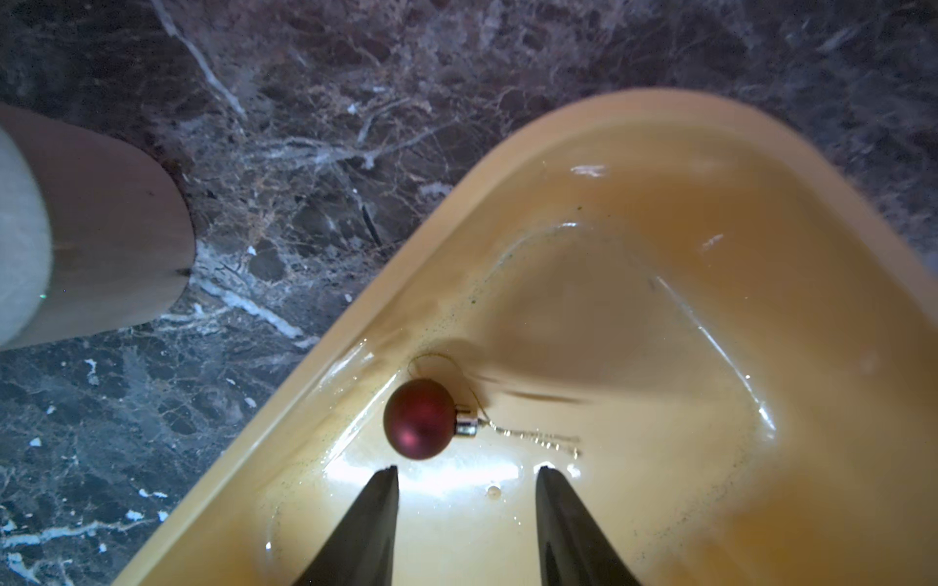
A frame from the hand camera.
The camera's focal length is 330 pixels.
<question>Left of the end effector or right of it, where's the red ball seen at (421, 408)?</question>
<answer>Relative to the gripper, the red ball seen at (421, 408) is on the left.</answer>
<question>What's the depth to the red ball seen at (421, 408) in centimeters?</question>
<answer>Seen from the camera, the red ball seen at (421, 408) lies at a depth of 12.2 cm.</answer>
